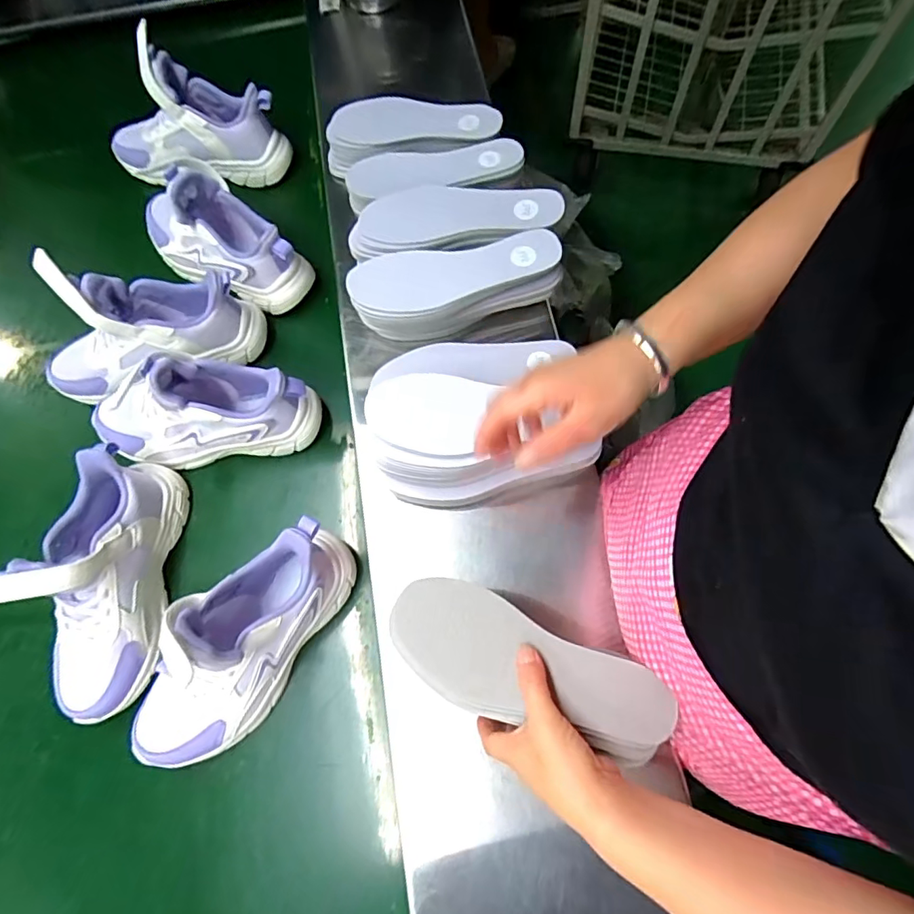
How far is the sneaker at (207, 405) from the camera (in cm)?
52.2
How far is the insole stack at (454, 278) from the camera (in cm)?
57.0
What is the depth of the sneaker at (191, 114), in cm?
66.4
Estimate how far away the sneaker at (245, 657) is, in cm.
44.5
